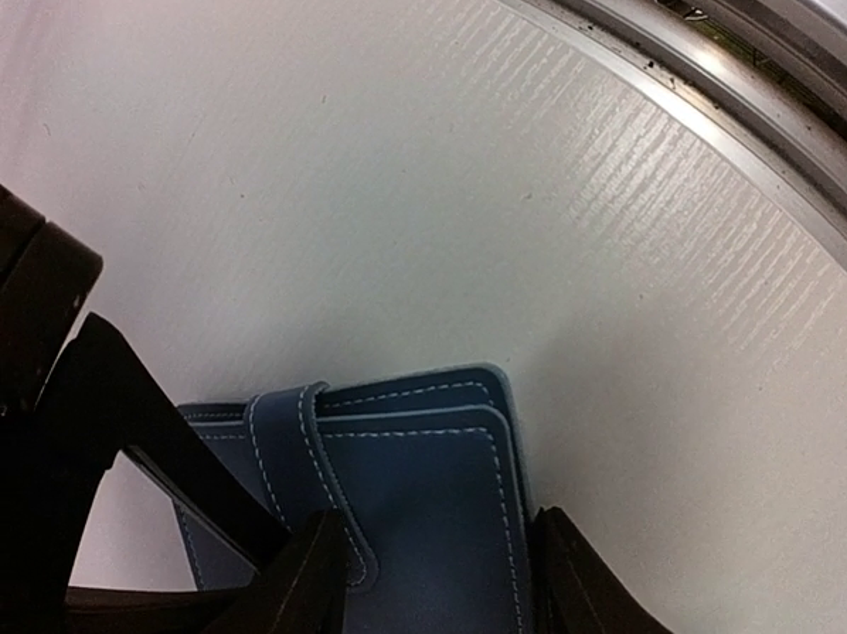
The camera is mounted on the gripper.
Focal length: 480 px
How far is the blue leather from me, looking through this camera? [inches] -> 4
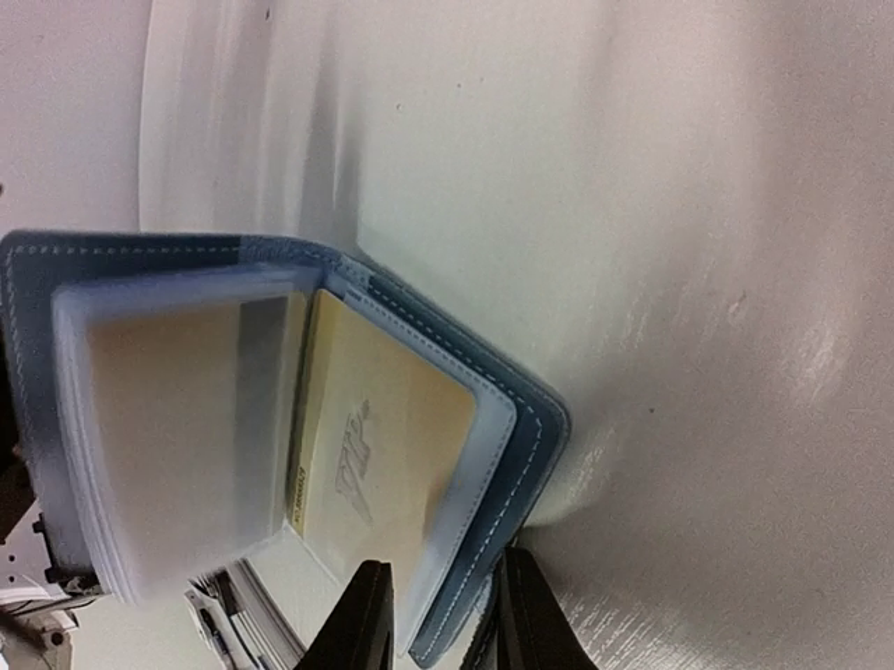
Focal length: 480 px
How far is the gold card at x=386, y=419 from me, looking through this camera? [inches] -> 4
